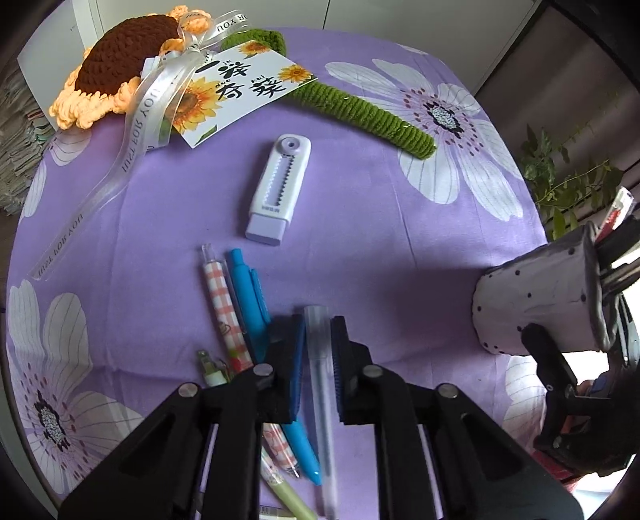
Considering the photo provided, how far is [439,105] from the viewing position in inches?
8.72

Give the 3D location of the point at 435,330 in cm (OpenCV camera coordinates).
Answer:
(7.3, 4.4, 14.2)

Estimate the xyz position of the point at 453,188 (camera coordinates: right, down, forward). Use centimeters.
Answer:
(11.3, -6.2, 18.2)

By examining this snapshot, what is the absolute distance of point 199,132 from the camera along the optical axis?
0.421ft

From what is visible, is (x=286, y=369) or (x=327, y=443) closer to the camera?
(x=286, y=369)

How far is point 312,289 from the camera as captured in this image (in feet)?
0.447

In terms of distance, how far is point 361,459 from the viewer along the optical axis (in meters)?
0.110

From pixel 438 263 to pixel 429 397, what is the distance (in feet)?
0.355

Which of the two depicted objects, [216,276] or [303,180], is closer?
[216,276]

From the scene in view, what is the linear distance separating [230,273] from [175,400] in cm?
7.9

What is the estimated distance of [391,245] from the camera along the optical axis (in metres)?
0.154

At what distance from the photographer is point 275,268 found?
13.6 centimetres

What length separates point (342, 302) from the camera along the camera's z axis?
137mm

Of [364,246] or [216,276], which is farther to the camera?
[364,246]

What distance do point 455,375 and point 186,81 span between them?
270 millimetres

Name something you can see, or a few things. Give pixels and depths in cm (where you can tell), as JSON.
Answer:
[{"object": "white-lilac retractable eraser", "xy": [277, 188], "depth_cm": 13.7}, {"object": "blue pen", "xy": [255, 304], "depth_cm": 12.2}, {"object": "green pen", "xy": [291, 500]}, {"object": "clear pen", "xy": [322, 400]}, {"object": "pink checked pen", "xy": [223, 304], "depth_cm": 11.7}, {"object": "crochet sunflower", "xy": [127, 72]}]

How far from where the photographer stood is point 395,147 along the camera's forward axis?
182 millimetres

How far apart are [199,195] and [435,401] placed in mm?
164
